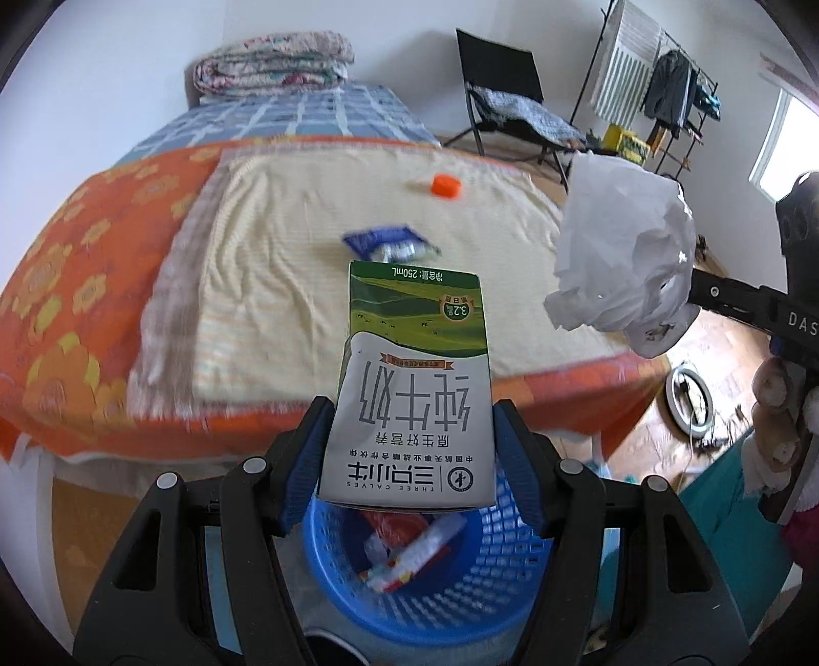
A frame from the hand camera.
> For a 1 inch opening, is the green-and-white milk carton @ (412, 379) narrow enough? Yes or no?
no
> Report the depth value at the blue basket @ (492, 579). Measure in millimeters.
approx. 271 millimeters
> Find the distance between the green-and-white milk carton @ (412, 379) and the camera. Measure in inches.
approx. 5 inches
